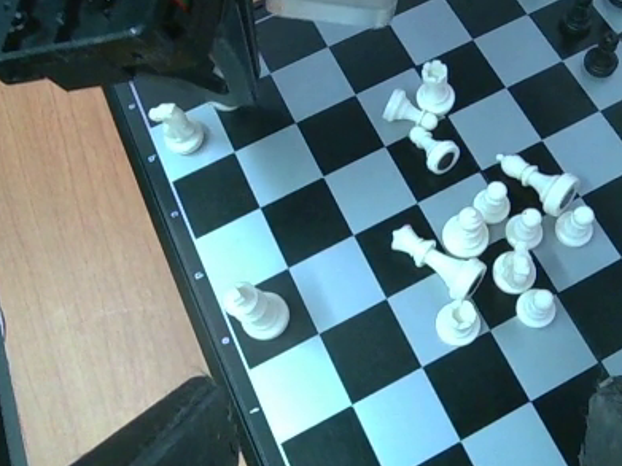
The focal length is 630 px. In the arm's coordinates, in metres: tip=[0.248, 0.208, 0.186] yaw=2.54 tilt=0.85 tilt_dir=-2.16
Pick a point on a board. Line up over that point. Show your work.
Board: at (404, 452)
Going straight down, the gripper lands at: (417, 438)
Offset right in the picture ≈ -0.005 m
Offset up in the picture ≈ -0.006 m
Picture right, in the arm's axes = (cos(yaw), sin(yaw)) = (cos(2.54), sin(2.54)) = (-0.824, 0.566)
Picture up, in the arm's axes = (-sin(yaw), cos(yaw)) = (-0.566, -0.824)
Move = offset right × picture right + offset up × picture up = -0.005 × (-0.824, 0.566) + (-0.006) × (-0.566, -0.824) = (0.008, 0.002) m
Target = tip + move = (0.248, 0.208) + (0.008, 0.002) = (0.256, 0.210) m
Distance to move = √(0.008² + 0.002²) = 0.008 m
Lined up to begin with (within 0.02 m)? 0.008 < 0.02, so yes
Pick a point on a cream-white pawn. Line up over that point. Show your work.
Cream-white pawn: at (182, 134)
Going straight down, the gripper lands at: (417, 438)
Offset right in the picture ≈ -0.107 m
Offset up in the picture ≈ 0.128 m
Picture right, in the arm's axes = (cos(yaw), sin(yaw)) = (cos(2.54), sin(2.54)) = (-0.824, 0.566)
Picture up, in the arm's axes = (-sin(yaw), cos(yaw)) = (-0.566, -0.824)
Move = offset right × picture right + offset up × picture up = -0.107 × (-0.824, 0.566) + 0.128 × (-0.566, -0.824) = (0.016, -0.166) m
Target = tip + move = (0.248, 0.208) + (0.016, -0.166) = (0.264, 0.042) m
Distance to move = √(0.016² + (-0.166)²) = 0.167 m
Lined up to begin with (within 0.02 m)? 0.167 ≥ 0.02, so no
